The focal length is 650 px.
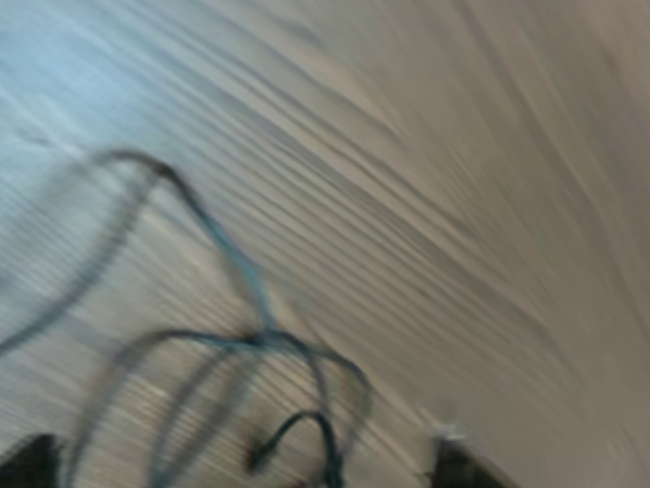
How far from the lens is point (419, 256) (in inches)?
17.35

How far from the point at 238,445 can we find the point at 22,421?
134mm

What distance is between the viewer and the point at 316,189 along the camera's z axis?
1.217ft

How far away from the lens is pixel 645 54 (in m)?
0.54

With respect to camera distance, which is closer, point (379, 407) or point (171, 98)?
point (171, 98)

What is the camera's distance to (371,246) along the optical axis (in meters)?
0.41

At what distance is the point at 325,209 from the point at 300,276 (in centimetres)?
4.2

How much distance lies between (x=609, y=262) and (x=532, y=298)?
0.11 meters

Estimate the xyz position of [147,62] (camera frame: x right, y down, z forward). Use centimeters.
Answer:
(-8.2, -8.4, 29.0)

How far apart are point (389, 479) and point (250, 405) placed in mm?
160

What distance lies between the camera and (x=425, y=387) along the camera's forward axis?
0.48m

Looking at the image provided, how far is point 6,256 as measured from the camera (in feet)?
0.89

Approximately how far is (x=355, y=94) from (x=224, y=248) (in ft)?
0.38

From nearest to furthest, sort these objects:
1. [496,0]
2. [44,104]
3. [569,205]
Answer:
[44,104]
[496,0]
[569,205]

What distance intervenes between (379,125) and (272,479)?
0.23m

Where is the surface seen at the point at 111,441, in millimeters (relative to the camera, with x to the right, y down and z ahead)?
(-114, 105, 332)

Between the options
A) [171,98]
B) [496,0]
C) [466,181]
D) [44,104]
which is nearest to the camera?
[44,104]

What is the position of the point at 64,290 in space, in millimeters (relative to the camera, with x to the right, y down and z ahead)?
(-123, 22, 293)

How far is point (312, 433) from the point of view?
0.42 meters

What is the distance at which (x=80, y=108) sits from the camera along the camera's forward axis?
0.28 meters

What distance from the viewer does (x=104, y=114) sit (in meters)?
0.28

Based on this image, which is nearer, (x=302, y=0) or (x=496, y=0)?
(x=302, y=0)
